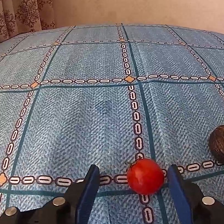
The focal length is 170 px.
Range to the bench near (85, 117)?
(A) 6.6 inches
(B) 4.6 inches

A

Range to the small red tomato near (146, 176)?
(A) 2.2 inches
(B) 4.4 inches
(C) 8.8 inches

B

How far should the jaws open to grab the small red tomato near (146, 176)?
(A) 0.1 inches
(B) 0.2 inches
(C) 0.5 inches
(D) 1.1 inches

D

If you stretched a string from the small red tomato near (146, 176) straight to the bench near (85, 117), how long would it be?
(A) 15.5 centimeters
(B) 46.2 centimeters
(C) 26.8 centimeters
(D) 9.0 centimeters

D

